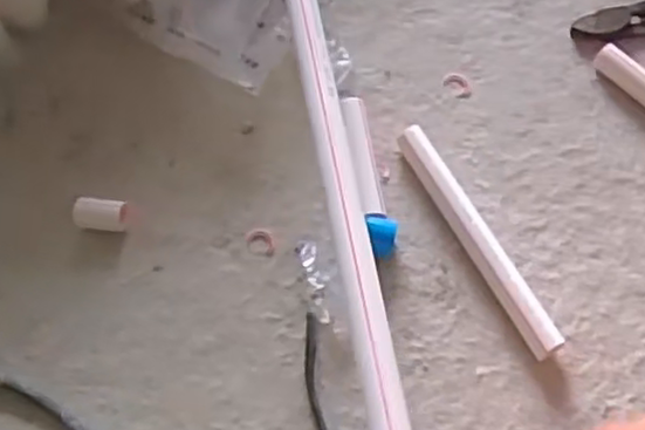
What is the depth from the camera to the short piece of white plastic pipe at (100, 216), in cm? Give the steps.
Edges: (72, 211), (126, 216)
True size across the view: about 3.7 cm
Size in pixels = sqrt((126 - 72)^2 + (216 - 211)^2) = 54 px
Focal length: about 810 px
Depth = focal length * true size / size in pixels = 810 * 3.7 / 54 = 55.5 cm
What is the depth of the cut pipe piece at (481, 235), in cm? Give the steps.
Edges: (405, 130), (552, 351)
True size across the view: about 16.9 cm
Size in pixels = sqrt((552 - 405)^2 + (351 - 130)^2) = 265 px
Depth = focal length * true size / size in pixels = 810 * 16.9 / 265 = 51.7 cm
